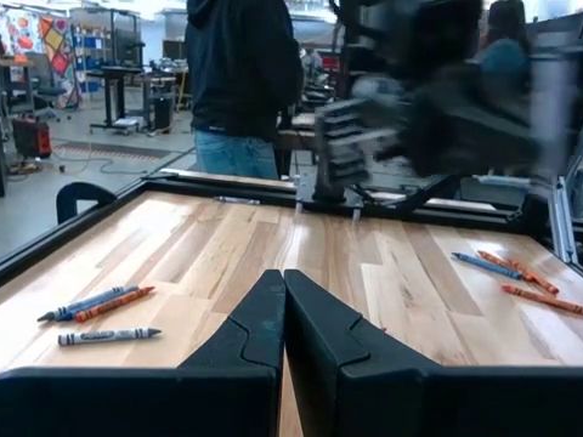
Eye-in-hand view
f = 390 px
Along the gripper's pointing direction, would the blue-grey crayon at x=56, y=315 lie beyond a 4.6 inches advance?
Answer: Yes
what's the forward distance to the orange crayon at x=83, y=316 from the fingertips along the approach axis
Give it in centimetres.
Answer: 24 centimetres
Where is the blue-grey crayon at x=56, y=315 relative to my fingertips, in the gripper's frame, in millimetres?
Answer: 203 millimetres to the left; 165 millimetres down; 238 millimetres forward
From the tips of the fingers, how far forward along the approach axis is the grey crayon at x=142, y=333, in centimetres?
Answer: 22 centimetres
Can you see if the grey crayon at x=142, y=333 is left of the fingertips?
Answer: Yes
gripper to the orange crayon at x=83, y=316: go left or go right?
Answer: Left
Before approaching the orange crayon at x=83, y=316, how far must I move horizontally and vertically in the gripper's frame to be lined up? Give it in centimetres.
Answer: 18 centimetres to the left; 17 centimetres down
